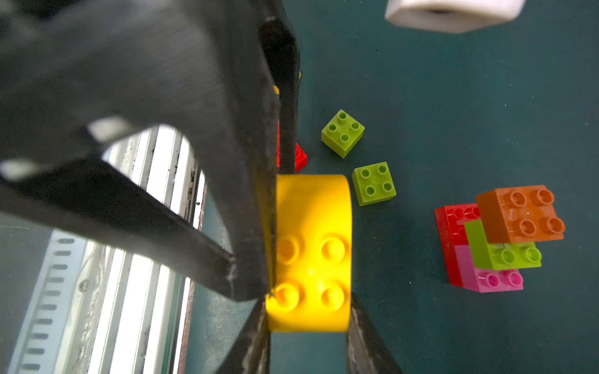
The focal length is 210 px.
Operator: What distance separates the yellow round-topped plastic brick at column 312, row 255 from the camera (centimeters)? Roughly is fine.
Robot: 8 centimeters
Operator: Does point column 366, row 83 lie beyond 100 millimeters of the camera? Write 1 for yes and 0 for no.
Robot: 1
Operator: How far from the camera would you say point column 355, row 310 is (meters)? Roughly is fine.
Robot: 0.08 meters
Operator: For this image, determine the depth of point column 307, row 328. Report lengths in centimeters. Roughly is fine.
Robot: 8 centimeters
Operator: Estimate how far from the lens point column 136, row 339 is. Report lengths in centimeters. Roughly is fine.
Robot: 20 centimeters
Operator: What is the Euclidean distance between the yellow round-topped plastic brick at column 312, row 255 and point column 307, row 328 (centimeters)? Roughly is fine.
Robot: 3 centimeters
